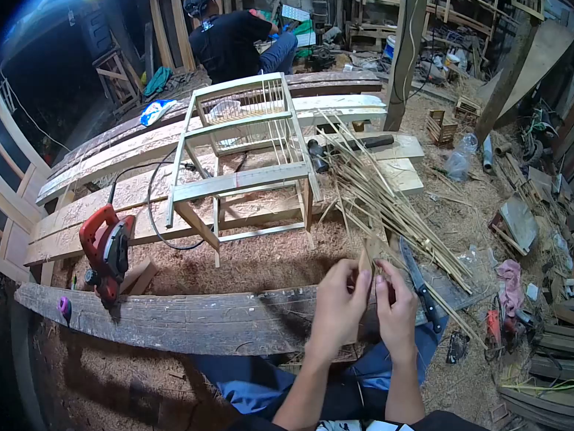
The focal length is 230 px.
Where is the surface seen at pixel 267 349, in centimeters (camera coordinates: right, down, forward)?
(-4.2, 25.1, 37.3)

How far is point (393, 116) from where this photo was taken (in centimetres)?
115.3

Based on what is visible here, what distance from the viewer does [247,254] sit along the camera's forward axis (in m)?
0.909

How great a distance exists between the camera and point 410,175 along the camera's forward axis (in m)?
0.561

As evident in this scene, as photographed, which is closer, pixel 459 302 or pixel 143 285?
pixel 459 302

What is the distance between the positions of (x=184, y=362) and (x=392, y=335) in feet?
3.155

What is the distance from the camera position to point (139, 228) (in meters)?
0.561

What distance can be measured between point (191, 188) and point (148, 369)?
42.29 inches

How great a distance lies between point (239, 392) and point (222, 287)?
19.88 inches

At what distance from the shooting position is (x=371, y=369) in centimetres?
42.1

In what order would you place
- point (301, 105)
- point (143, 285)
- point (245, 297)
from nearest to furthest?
1. point (245, 297)
2. point (301, 105)
3. point (143, 285)

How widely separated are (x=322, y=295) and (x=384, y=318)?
4.00 inches

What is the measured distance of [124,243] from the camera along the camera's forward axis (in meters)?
0.491

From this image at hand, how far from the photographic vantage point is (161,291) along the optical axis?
82.2 cm

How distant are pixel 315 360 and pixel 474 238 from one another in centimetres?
126.9

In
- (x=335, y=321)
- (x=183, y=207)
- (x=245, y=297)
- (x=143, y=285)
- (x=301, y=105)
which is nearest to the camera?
(x=335, y=321)

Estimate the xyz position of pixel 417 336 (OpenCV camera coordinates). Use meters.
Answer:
(0.291, 0.279, 0.401)

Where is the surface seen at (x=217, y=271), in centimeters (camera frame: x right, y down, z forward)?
(-28.2, 22.1, 86.2)

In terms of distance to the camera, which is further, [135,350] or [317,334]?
[135,350]

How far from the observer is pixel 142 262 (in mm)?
896

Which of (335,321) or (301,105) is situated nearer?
(335,321)

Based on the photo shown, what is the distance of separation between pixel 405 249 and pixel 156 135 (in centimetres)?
92.6

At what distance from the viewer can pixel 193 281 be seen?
0.846 m
